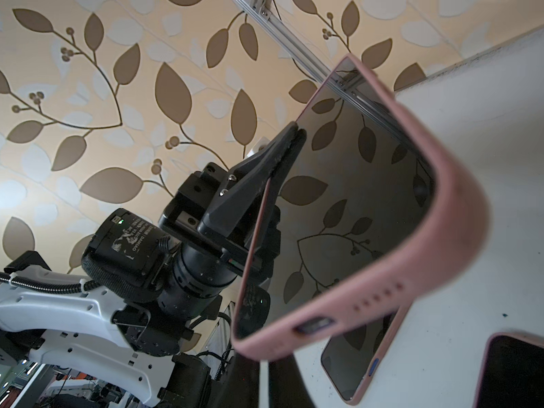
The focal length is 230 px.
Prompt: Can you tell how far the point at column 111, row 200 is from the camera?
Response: Its depth is about 24.4 inches.

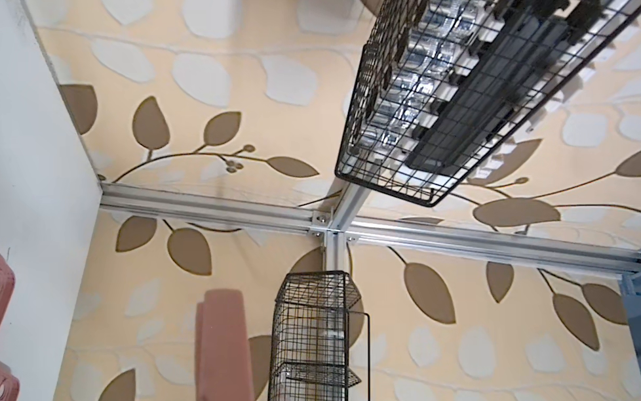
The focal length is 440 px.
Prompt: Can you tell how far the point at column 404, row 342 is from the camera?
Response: Its depth is about 29.5 inches.

